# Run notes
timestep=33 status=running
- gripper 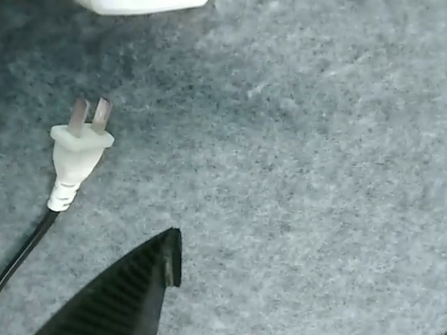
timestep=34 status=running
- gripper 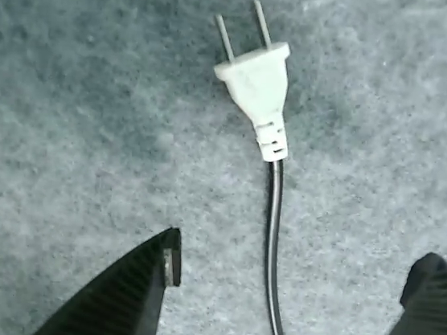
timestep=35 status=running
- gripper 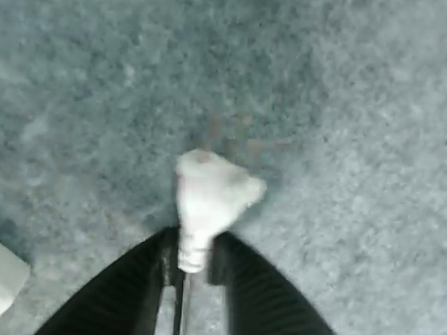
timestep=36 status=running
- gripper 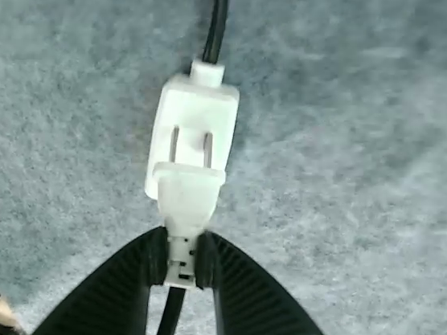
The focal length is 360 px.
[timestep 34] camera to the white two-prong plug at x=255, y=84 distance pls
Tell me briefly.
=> Maybe 0.125 m.
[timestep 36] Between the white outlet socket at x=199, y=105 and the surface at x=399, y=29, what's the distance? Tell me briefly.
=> Estimated: 0.085 m.
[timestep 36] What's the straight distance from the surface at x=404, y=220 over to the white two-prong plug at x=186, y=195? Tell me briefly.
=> Close to 0.126 m.
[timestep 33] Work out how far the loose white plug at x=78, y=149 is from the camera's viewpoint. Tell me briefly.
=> I'd say 0.147 m.
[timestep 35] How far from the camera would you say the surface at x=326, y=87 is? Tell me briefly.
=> I'd say 0.131 m.
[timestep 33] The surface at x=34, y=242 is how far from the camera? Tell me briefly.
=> 0.170 m or so.
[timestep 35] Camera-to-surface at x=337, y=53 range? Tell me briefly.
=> Roughly 0.128 m.
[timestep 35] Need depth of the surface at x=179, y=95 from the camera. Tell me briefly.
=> Looks like 0.127 m.
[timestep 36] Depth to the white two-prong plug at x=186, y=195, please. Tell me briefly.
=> Estimated at 0.126 m.
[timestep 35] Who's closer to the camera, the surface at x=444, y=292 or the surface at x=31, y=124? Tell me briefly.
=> Going with the surface at x=31, y=124.
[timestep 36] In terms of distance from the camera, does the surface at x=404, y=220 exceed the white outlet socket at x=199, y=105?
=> Yes
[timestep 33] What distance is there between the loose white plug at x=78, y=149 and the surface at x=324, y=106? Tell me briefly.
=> They're about 0.107 m apart.
